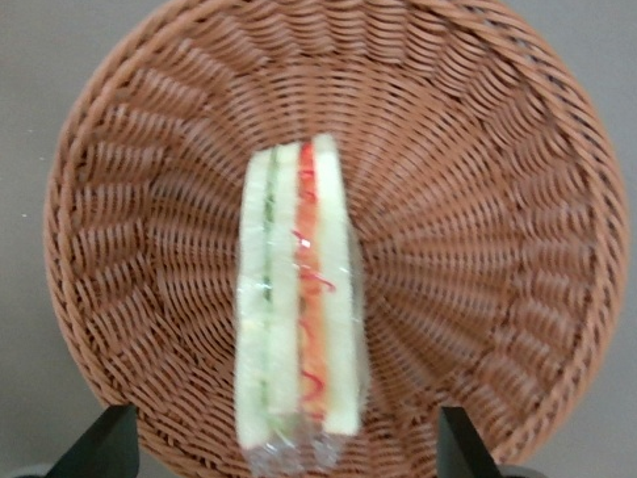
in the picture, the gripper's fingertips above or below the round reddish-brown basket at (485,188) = Below
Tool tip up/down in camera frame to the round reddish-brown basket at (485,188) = Up
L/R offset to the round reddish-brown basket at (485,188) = Right: 3.9 inches
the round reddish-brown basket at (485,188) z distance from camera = 11.0 inches
